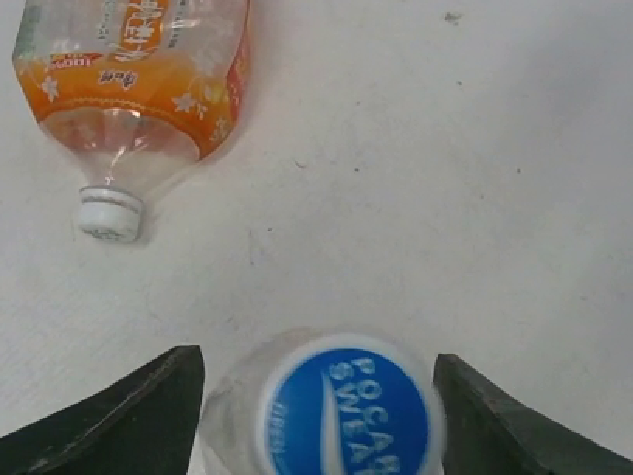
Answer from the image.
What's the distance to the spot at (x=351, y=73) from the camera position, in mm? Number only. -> 380
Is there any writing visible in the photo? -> Yes, there is.
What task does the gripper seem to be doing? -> It seems to be picking up or handling a drink bottle.
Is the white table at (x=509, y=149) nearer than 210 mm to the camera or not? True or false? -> false
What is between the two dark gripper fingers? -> A white object with a round blue top marked with white lettering is between the gripper fingers.
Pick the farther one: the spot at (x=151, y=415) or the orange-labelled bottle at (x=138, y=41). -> orange-labelled bottle at (x=138, y=41)
